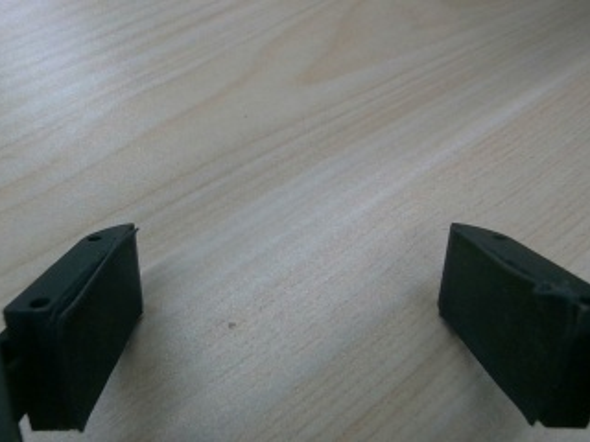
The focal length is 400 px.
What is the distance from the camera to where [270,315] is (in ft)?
0.35

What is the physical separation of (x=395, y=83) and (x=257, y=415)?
4.87 inches

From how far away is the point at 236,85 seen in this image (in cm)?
14.6

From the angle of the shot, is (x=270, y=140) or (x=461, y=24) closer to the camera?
(x=270, y=140)

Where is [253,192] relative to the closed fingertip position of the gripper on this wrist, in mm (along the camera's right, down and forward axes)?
(-13, -17, 12)

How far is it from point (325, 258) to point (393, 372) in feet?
0.12

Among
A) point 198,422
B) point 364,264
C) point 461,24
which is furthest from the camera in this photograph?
point 461,24

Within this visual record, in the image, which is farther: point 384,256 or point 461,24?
point 461,24

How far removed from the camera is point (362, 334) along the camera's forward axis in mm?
109

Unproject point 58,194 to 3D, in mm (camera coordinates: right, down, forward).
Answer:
(-73, -8, 118)

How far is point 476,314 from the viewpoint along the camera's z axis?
86 mm

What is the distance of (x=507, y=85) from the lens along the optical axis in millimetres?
159

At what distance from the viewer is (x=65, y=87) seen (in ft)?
0.45

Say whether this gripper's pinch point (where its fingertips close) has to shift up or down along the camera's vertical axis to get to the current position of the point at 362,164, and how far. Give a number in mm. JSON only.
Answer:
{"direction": "up", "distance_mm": 26}

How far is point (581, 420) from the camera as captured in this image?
69 millimetres

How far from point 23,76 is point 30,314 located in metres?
0.12

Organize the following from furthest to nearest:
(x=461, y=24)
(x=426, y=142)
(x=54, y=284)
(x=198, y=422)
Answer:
(x=461, y=24), (x=426, y=142), (x=198, y=422), (x=54, y=284)

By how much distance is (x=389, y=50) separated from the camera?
0.16m

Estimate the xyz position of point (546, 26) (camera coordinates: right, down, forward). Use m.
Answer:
(0.106, -0.083, 0.178)

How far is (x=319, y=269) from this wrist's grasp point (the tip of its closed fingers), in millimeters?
10

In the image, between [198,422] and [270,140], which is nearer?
[198,422]

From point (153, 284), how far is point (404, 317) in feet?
0.23

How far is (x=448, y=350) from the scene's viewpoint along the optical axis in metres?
0.11

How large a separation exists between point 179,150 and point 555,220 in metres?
0.12

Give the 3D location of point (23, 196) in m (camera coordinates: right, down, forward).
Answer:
(-0.084, -0.008, 0.116)

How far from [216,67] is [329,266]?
3.45 inches

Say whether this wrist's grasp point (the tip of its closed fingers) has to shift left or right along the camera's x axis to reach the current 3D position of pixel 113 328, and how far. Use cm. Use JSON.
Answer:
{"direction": "left", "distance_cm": 3.5}
